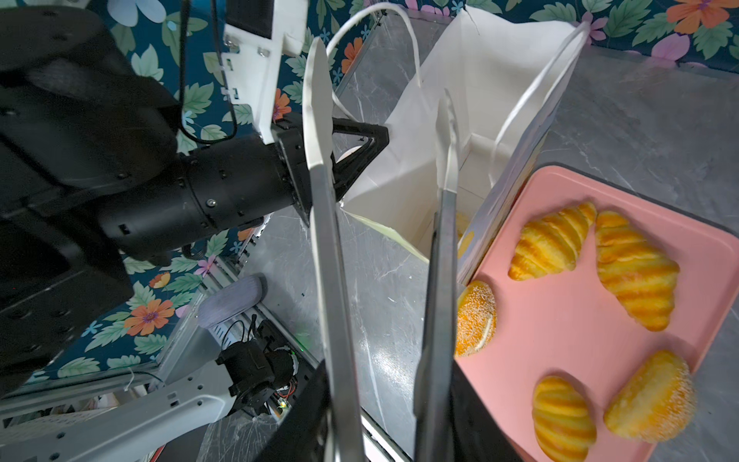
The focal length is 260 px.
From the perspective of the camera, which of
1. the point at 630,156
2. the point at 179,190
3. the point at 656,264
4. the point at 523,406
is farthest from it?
the point at 630,156

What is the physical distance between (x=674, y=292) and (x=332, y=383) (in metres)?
0.488

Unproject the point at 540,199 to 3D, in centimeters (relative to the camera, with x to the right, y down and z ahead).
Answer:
(25.1, -3.6, 42.4)

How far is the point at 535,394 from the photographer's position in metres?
0.363

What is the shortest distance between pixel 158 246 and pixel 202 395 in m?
0.279

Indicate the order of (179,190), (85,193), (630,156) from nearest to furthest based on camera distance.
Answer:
(85,193)
(179,190)
(630,156)

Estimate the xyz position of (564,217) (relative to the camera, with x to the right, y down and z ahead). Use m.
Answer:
(0.258, -0.007, 0.379)

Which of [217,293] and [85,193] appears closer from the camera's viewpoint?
[85,193]

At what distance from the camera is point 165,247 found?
16.7 cm

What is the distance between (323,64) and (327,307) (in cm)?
9.9

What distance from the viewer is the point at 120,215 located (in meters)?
0.148

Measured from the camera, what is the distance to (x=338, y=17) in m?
0.626

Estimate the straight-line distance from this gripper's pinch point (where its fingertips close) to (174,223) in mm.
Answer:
155

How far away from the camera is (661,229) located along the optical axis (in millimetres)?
365

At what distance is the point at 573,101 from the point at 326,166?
52.4 cm

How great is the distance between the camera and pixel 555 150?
0.439m

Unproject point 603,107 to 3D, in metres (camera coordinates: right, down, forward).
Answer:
(0.357, -0.179, 0.429)

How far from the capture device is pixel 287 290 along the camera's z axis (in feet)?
1.834

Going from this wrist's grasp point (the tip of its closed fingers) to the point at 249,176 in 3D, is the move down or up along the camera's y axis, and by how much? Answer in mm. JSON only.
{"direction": "up", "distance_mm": 80}

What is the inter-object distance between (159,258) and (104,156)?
0.254ft

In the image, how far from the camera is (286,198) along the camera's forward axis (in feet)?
0.637

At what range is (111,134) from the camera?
11.9cm

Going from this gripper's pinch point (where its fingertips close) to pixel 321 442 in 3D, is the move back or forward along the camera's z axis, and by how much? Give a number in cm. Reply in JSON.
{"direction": "back", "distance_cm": 3.2}

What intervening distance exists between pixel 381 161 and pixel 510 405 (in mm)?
378

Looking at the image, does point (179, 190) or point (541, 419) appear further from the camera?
point (541, 419)

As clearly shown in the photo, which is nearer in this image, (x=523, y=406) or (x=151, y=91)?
(x=151, y=91)

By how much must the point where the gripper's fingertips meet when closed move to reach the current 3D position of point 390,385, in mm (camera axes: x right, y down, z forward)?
(7, 211, 350)
